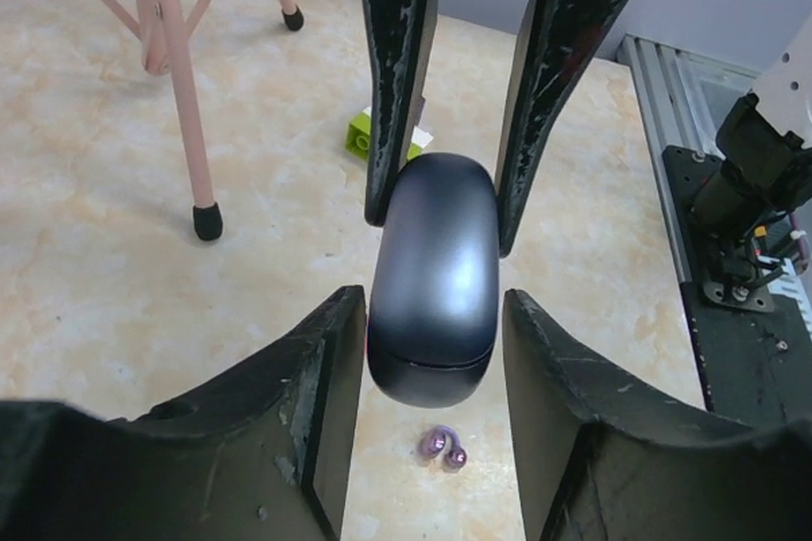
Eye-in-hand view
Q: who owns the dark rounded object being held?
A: can't tell from the photo
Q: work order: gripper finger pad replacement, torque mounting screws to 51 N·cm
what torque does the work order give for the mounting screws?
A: 51 N·cm
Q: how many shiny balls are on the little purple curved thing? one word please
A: two
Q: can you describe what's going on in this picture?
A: a dark, glossy rounded object is held between black gripper fingers above a mottled beige surface. there's a green block behind it and a small purple curved thing below, with pink legs with black tips at the upper left. part of a robot on a black base shows on the right.
